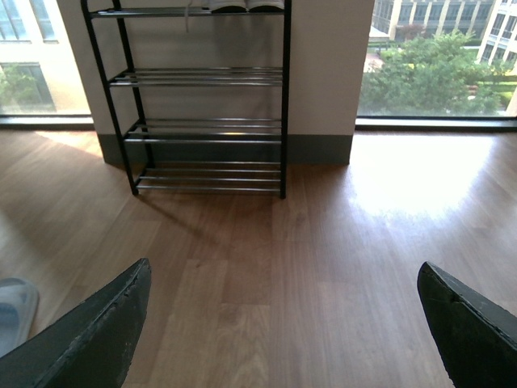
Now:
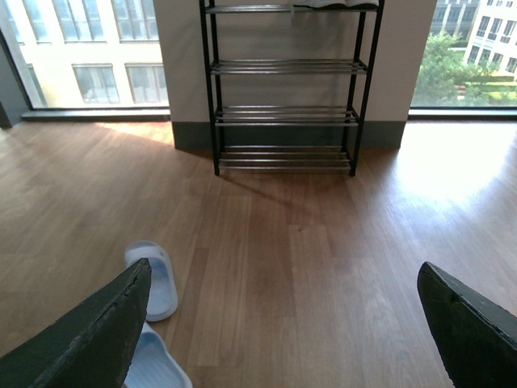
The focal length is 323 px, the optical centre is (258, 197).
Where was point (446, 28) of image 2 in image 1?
[459, 26]
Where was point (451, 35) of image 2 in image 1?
[464, 33]
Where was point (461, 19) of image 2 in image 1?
[475, 17]
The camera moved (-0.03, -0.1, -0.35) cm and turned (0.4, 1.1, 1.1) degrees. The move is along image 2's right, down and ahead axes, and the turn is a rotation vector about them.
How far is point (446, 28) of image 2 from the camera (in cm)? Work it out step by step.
In image 1: (459, 26)
Lens distortion: small
Corrected for the turn = (459, 26) rotated by (-0.4, -1.1, -1.1) degrees = (447, 27)
Disparity in x = 447 − 446 = 1 px, too small to triangulate
Depth ≈ 137.6 cm
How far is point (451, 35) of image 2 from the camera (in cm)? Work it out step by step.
In image 1: (464, 33)
Lens distortion: small
Corrected for the turn = (464, 33) rotated by (-0.4, -1.1, -1.1) degrees = (452, 34)
Disparity in x = 452 − 451 = 1 px, too small to triangulate
Depth ≈ 139.2 cm
